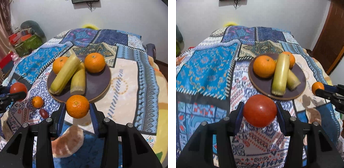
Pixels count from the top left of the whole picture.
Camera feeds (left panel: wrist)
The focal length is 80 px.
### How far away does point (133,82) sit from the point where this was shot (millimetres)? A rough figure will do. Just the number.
212

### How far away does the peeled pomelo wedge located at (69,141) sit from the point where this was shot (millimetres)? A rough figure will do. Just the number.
120

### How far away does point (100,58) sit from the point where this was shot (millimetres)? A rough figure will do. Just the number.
213

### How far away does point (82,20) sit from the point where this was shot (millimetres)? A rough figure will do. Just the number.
971

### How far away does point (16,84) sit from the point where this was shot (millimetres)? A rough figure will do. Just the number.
139

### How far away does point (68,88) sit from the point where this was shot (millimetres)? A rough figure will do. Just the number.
216

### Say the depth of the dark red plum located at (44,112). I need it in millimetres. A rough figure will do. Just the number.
167

